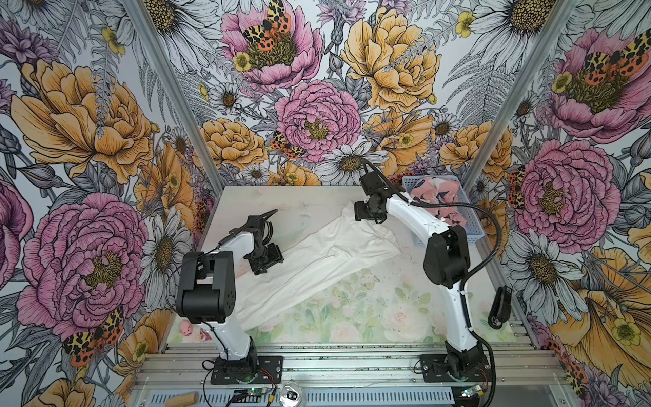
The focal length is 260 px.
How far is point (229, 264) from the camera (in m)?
0.510
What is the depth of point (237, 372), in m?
0.691
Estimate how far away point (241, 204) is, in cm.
117.7
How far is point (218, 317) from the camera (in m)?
0.499
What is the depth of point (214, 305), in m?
0.486
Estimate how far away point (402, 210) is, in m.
0.681
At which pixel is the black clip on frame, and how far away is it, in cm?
(499, 313), 81.5 cm
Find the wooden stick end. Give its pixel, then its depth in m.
(192, 396), 0.692 m
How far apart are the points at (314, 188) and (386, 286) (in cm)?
58.2
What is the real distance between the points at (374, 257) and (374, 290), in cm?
12.9
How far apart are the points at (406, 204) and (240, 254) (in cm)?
43.8
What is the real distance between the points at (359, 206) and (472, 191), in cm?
66.7
